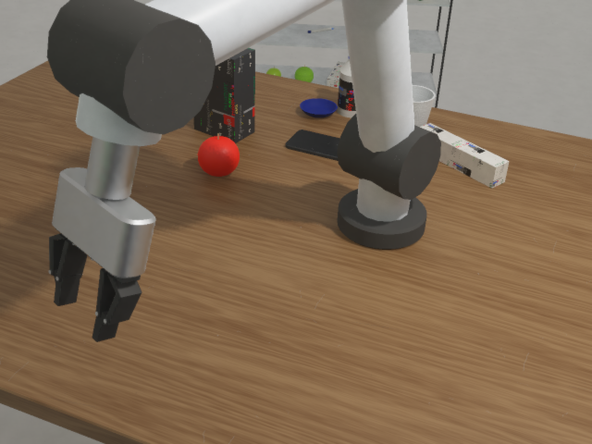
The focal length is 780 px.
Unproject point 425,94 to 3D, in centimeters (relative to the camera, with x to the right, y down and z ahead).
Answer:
(25.3, -24.8, 153.0)

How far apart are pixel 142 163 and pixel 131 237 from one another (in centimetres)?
67.4

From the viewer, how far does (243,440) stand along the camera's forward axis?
882 millimetres

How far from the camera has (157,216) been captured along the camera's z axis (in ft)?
4.129

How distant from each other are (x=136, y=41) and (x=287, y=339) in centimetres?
49.0

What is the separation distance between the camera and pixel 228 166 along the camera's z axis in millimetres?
1340

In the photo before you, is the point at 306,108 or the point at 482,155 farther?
the point at 306,108

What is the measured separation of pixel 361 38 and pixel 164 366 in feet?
1.588

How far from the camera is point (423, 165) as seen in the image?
1.161 metres

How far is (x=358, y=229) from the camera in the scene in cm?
119.8

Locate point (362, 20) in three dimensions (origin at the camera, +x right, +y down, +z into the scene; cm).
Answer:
(8.3, -25.3, 98.6)

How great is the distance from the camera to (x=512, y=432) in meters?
0.907

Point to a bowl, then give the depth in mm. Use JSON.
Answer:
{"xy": [318, 107], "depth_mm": 1614}

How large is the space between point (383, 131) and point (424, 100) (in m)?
0.461

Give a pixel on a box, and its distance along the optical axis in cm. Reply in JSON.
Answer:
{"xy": [470, 158], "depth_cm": 138.8}

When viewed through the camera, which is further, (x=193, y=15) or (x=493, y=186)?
(x=493, y=186)

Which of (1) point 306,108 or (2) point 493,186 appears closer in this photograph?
(2) point 493,186

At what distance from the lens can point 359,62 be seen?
1.038m

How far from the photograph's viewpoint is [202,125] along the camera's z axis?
1503 millimetres
